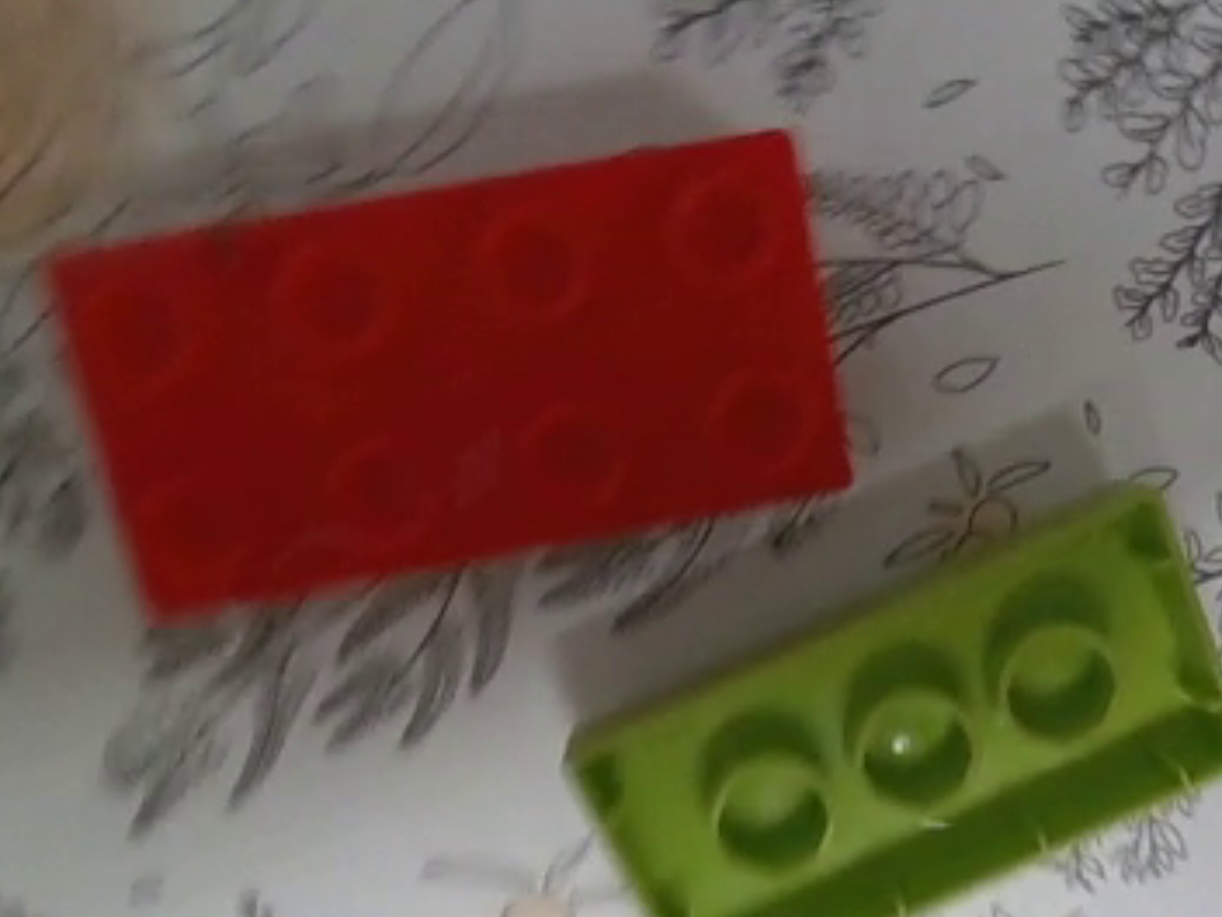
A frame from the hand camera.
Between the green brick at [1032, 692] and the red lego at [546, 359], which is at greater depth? the green brick
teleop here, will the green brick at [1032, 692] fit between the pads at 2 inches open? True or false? true
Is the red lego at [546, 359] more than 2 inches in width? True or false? false
